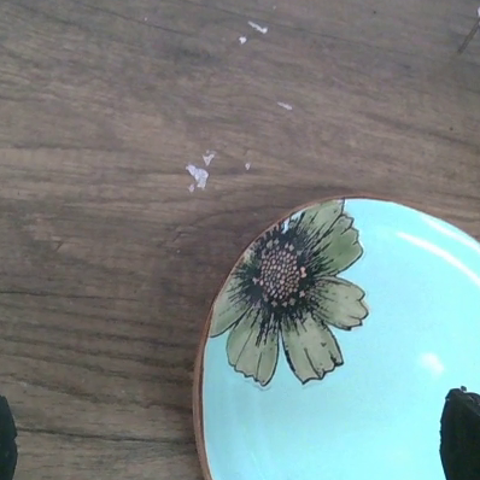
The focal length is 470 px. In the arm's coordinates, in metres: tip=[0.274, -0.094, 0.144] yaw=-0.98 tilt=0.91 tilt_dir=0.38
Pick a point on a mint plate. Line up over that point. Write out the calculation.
Mint plate: at (388, 368)
Going straight down, the gripper lands at: (150, 454)
Gap right in the image ≈ 0.114 m
Gap up in the image ≈ 0.038 m
Image right, in the arm's axes = (cos(yaw), sin(yaw)) = (cos(-0.98), sin(-0.98)) = (0.557, -0.830)
Image up, in the arm's axes = (-sin(yaw), cos(yaw)) = (0.830, 0.557)
Move = gap right × image right + gap up × image up = 0.114 × (0.557, -0.830) + 0.038 × (0.830, 0.557) = (0.095, -0.073) m
Goal = tip + move = (0.274, -0.094) + (0.095, -0.073) = (0.369, -0.167) m
Length of the move = √(0.095² + (-0.073)²) = 0.120 m
Lined up before moving (within 0.02 m)? 0.120 ≥ 0.02, so no
